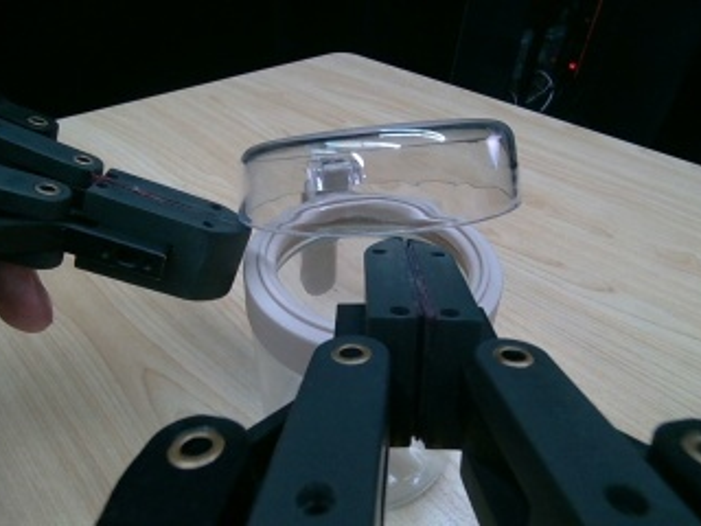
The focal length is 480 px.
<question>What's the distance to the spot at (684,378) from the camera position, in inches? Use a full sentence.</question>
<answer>Looking through the camera, the spot at (684,378) is about 9.0 in away.</answer>
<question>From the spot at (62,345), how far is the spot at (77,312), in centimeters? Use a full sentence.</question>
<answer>The distance separating the spot at (62,345) and the spot at (77,312) is roughly 2.3 cm.</answer>
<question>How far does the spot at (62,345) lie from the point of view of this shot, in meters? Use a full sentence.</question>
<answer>Relative to the camera, the spot at (62,345) sits at a depth of 0.235 m.</answer>
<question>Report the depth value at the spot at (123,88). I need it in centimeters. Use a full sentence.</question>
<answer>The spot at (123,88) lies at roughly 100.8 cm from the camera.</answer>
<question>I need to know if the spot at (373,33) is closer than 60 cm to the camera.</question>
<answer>No.</answer>
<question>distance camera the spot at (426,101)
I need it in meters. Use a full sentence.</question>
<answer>Measured from the camera, the spot at (426,101) is 0.513 m away.</answer>
